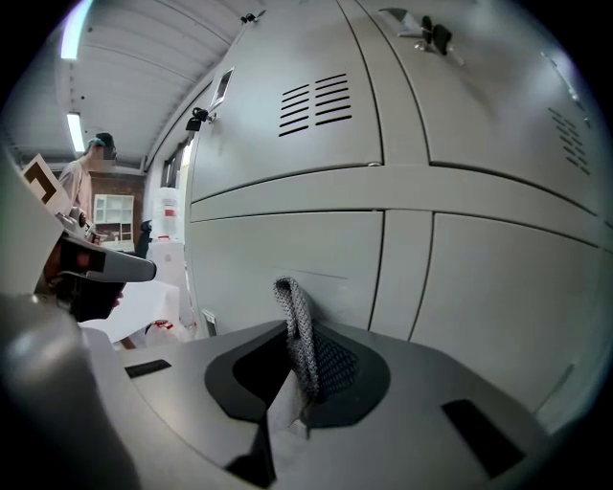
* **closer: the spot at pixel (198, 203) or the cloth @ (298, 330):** the cloth @ (298, 330)
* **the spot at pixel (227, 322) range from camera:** 6.7 inches
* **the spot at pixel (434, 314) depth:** 2.8 inches
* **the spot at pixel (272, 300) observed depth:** 5.0 inches
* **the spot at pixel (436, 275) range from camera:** 2.8 inches
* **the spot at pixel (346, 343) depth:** 2.6 inches
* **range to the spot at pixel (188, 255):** 8.1 inches
